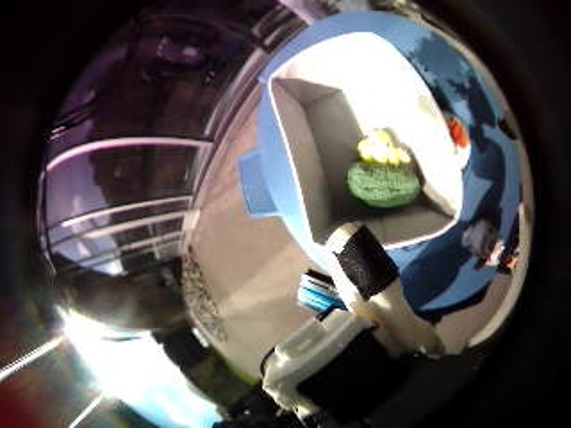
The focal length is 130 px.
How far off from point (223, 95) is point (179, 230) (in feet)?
9.35

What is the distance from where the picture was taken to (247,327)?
8.484ft

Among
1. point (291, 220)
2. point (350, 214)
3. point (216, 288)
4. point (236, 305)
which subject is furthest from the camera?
point (216, 288)

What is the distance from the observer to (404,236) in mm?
146

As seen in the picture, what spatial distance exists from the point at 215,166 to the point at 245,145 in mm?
641

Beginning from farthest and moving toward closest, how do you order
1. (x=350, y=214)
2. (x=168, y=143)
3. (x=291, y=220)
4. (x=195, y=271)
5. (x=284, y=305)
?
(x=195, y=271) > (x=284, y=305) > (x=168, y=143) > (x=291, y=220) > (x=350, y=214)

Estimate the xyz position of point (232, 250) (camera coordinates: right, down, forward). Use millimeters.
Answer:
(-834, 635, 2039)

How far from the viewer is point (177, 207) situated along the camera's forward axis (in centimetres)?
210.2

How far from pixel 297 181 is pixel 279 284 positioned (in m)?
1.70

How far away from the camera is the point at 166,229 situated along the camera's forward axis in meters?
2.41

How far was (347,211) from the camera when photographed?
312mm

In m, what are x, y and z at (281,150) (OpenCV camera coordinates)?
(-0.012, -0.182, 0.388)

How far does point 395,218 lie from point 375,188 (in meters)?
0.07

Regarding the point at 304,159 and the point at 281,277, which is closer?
the point at 304,159

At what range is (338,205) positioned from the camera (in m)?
0.32

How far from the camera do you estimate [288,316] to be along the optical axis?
1.65 m

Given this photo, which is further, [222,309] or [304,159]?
[222,309]

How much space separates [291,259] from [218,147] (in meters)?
1.63

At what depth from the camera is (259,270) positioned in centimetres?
175.0

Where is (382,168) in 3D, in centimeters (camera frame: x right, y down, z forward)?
(17.9, -7.8, 20.9)

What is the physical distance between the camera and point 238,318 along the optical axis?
2.71 m

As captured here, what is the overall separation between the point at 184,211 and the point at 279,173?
2.60m
